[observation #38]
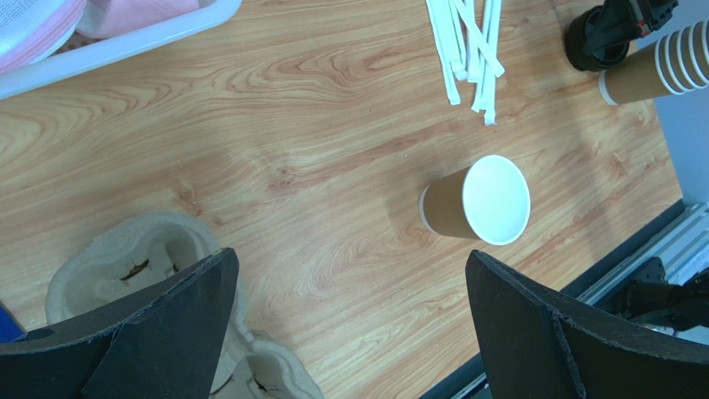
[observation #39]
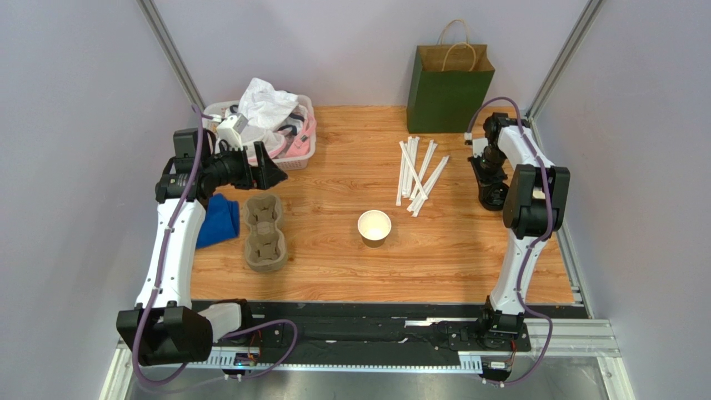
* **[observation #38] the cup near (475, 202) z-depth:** 39 centimetres
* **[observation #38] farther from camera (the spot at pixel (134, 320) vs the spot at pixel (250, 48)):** The spot at pixel (250, 48)
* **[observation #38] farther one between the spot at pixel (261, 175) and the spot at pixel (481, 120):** The spot at pixel (481, 120)
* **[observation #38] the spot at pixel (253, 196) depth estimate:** 39 centimetres
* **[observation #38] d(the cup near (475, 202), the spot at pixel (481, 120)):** 18 centimetres
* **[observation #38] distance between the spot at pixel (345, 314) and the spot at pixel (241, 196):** 16 centimetres
